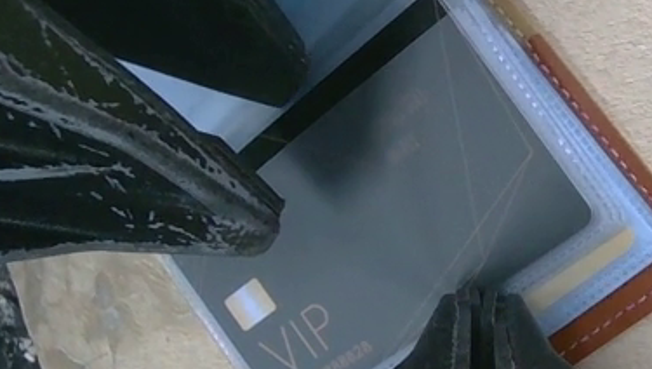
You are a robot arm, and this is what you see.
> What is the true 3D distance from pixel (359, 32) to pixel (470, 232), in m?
They're about 0.046 m apart.
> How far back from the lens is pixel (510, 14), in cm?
It's roughly 14.6 cm from the lens.
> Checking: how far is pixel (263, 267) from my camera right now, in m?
Estimated at 0.174 m.
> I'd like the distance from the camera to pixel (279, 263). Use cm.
That's 17.2 cm.
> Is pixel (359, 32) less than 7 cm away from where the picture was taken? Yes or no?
No.
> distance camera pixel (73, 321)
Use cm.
It's 21.9 cm away.
